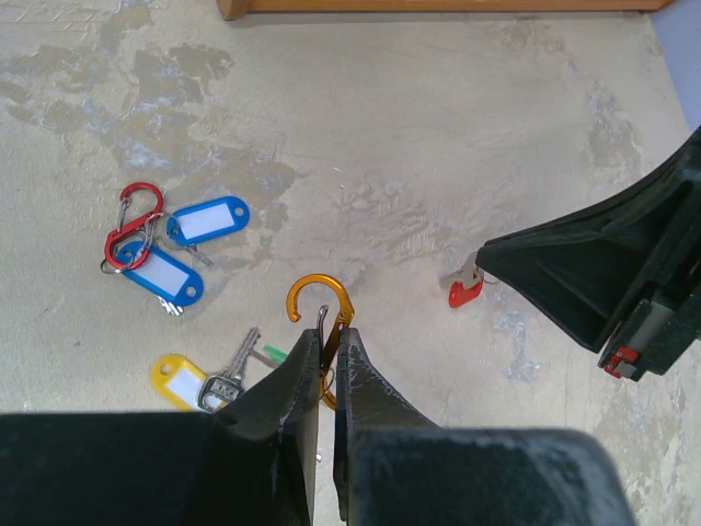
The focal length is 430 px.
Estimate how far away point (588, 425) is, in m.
0.356
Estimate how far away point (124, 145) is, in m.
0.242
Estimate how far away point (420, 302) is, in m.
0.307
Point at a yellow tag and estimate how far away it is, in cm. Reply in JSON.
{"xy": [179, 378], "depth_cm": 23.4}
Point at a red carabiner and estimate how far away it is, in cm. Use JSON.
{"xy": [121, 232], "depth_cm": 22.9}
